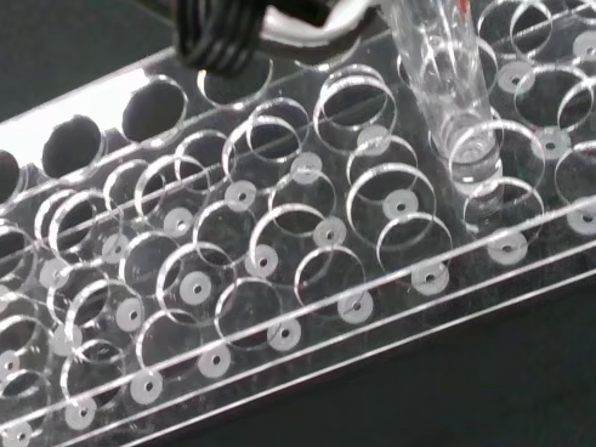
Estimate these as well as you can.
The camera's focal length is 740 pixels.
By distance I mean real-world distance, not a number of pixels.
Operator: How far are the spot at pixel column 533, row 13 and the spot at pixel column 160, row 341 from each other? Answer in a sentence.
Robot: It's about 6.3 in.
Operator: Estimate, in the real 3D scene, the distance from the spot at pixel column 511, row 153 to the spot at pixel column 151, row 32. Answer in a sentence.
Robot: The distance is about 5.6 in.
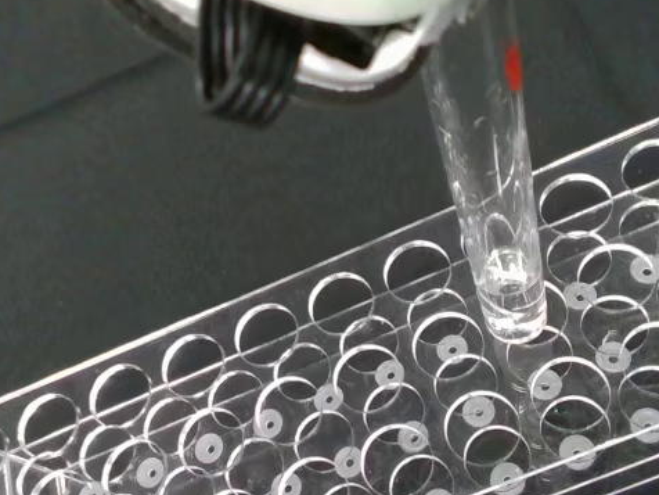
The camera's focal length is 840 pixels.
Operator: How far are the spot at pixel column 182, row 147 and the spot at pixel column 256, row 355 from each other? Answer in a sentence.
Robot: It's about 4.4 in.
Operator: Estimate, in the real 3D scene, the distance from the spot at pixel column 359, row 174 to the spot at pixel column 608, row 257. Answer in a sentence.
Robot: The distance is about 4.1 in.
